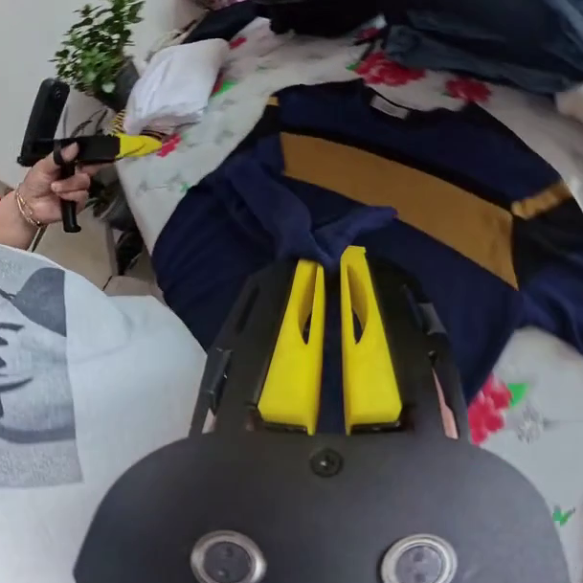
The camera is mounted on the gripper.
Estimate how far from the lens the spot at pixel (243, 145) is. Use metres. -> Somewhere near 0.461 metres.
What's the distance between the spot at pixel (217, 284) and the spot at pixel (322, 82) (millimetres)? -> Best guess: 454 millimetres.
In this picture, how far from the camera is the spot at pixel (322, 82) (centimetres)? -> The spot at pixel (322, 82) sits about 44.5 centimetres away.
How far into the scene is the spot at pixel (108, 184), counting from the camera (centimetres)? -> Approximately 121.5 centimetres.
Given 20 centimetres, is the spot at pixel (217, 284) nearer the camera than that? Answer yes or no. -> no
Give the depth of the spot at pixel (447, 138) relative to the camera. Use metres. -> I'd say 0.306 metres.
